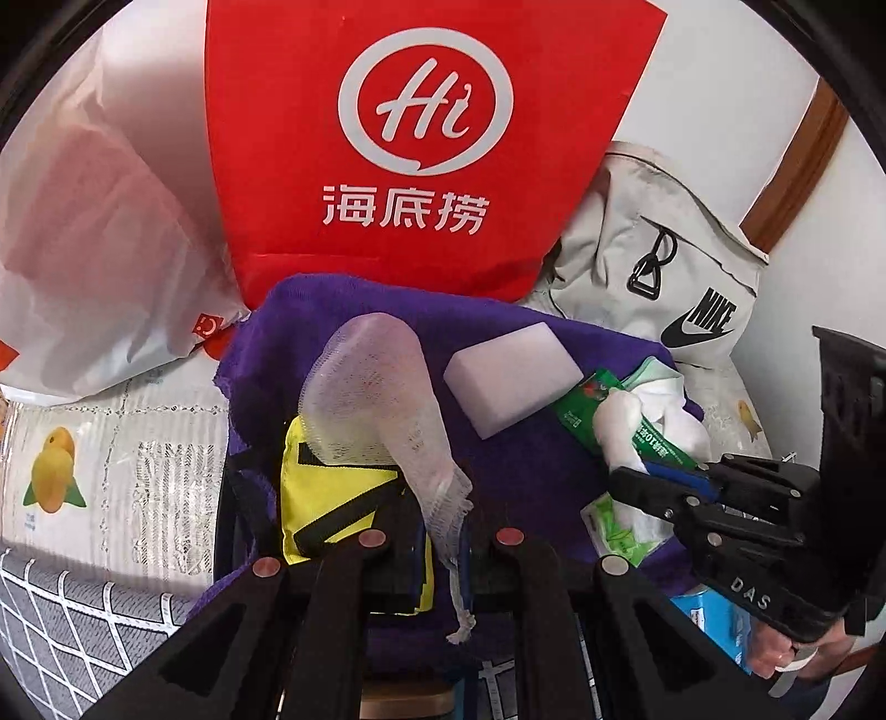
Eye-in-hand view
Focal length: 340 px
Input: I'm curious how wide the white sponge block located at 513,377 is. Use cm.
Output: 5.3
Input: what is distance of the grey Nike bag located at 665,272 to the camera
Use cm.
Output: 23.4
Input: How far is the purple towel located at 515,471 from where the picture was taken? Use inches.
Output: 8.0
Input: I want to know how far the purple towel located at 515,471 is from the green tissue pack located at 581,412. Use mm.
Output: 68
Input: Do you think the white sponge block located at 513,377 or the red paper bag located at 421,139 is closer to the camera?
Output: red paper bag
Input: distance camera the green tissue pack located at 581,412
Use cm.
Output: 22.8
